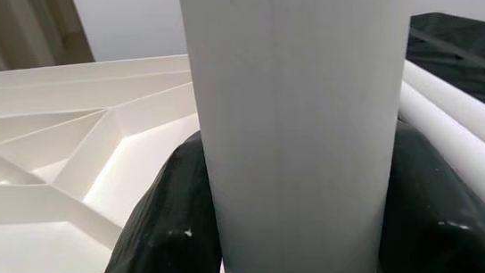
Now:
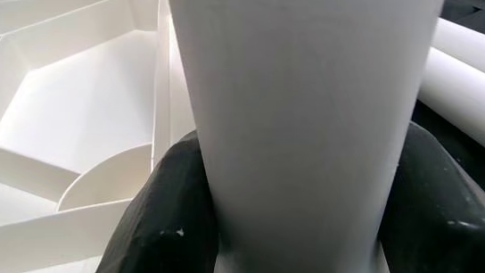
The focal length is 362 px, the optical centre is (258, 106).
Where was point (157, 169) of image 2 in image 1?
on the gripper
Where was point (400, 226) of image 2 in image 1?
on the gripper
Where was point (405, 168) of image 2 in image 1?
on the gripper
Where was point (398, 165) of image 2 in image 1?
on the gripper
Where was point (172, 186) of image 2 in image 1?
on the gripper
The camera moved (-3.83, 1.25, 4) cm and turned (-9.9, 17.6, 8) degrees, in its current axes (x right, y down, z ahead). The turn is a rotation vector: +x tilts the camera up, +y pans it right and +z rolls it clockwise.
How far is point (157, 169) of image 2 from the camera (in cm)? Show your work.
Same point in image 1: it moves with the camera, so can't triangulate
Depth by eye ≈ 7.0 cm
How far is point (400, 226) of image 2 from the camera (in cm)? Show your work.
Same point in image 1: it moves with the camera, so can't triangulate
Depth by eye ≈ 6.1 cm
